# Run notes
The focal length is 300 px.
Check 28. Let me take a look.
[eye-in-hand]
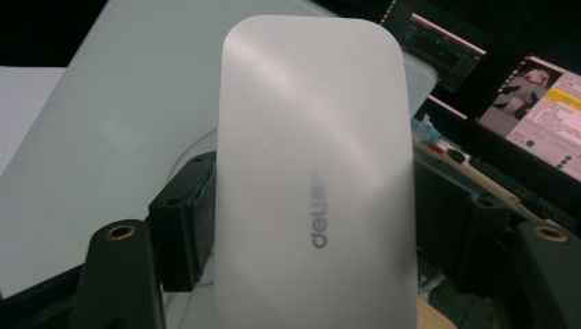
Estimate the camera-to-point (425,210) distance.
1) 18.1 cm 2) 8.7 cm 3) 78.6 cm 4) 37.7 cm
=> 2) 8.7 cm
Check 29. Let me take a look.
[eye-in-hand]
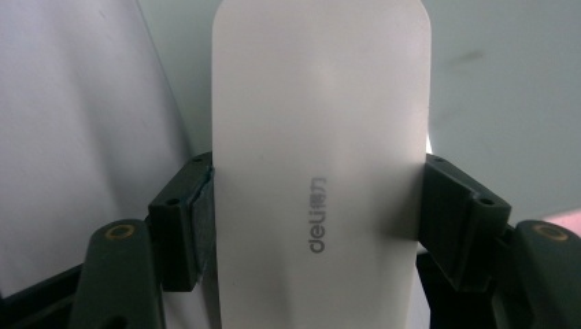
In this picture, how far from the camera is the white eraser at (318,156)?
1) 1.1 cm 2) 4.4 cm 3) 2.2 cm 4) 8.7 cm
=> 4) 8.7 cm
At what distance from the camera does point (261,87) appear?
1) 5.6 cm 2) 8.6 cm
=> 2) 8.6 cm
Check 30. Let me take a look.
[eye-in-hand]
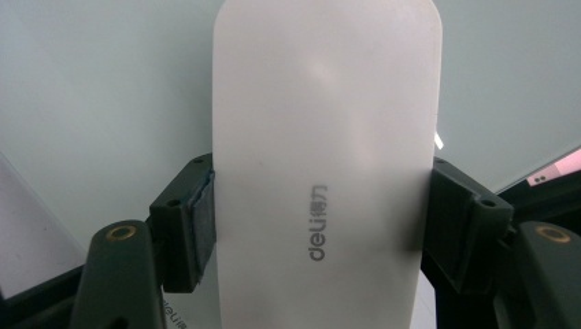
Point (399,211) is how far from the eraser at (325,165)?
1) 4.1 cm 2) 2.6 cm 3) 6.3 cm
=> 2) 2.6 cm
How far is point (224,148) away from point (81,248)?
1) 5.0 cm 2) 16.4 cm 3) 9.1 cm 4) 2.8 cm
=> 3) 9.1 cm
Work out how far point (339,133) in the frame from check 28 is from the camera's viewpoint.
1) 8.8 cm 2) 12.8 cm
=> 1) 8.8 cm
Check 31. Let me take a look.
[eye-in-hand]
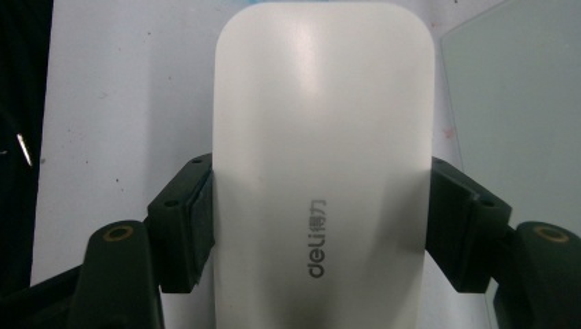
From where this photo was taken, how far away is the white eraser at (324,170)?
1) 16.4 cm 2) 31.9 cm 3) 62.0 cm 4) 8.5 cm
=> 4) 8.5 cm
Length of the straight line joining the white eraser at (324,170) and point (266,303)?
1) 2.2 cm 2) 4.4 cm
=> 2) 4.4 cm
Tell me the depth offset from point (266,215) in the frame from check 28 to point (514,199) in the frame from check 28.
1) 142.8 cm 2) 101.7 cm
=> 2) 101.7 cm
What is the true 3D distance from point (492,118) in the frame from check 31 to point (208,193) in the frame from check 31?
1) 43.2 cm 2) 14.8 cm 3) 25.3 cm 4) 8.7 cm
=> 2) 14.8 cm
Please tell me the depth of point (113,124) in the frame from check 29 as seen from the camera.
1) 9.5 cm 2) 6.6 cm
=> 1) 9.5 cm
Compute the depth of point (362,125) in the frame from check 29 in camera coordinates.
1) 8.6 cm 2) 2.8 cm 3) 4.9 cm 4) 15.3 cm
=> 1) 8.6 cm
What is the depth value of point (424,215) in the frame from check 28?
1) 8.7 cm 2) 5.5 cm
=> 1) 8.7 cm
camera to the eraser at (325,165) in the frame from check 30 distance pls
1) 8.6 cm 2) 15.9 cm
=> 1) 8.6 cm
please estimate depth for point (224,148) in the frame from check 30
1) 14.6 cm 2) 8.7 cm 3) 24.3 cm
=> 2) 8.7 cm
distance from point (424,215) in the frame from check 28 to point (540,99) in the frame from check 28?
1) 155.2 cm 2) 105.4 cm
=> 1) 155.2 cm
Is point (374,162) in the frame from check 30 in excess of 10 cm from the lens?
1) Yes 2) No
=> 2) No
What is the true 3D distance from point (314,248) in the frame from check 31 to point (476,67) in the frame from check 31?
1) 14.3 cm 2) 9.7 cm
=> 1) 14.3 cm
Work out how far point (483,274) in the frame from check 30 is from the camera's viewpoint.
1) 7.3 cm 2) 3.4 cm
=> 1) 7.3 cm
